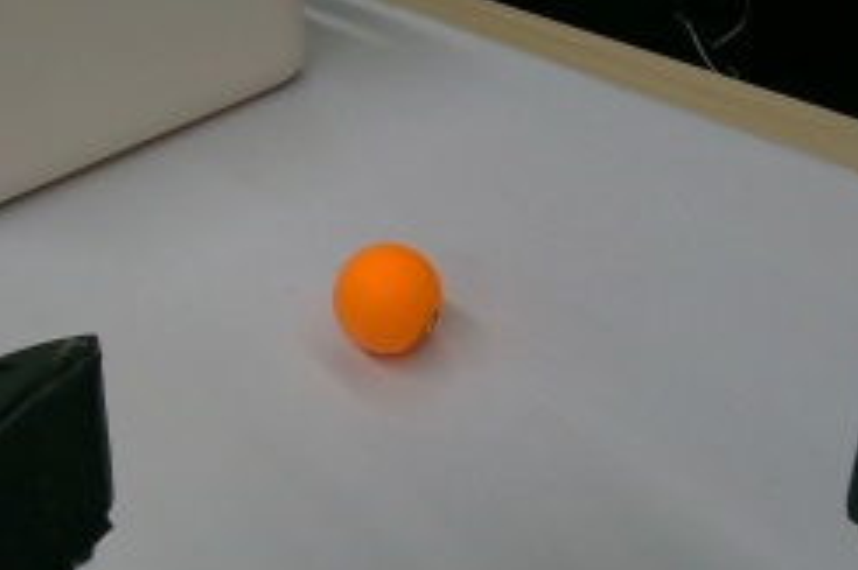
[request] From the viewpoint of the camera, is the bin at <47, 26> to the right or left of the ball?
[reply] Left
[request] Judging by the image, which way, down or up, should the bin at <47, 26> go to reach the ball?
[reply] Down
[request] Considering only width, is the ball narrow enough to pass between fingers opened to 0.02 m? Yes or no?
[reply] No
